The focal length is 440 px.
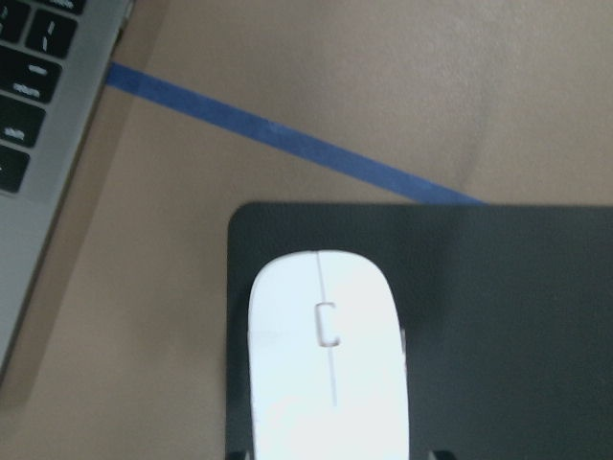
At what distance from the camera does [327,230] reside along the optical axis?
18.8 cm

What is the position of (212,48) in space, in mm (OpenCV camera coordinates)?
(-40, -78, 188)

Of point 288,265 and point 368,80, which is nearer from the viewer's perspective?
point 288,265

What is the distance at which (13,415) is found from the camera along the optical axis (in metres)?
0.18

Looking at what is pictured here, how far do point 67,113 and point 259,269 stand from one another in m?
0.10

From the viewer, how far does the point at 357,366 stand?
0.15 m

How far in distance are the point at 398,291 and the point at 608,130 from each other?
11.8 centimetres

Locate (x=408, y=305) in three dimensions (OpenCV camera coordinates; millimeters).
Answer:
(43, 31, 189)

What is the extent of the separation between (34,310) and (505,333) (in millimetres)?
200

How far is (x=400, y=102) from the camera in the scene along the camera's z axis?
0.628 feet

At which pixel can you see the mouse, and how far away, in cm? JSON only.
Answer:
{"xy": [328, 355], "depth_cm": 15.3}

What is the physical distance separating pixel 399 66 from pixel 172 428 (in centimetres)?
18.3

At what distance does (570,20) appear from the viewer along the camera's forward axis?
193mm

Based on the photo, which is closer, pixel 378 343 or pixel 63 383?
pixel 378 343

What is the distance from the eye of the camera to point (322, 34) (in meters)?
0.19

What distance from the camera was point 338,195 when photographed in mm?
190

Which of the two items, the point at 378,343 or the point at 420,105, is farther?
the point at 420,105

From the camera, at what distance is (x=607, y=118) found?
19.6 cm
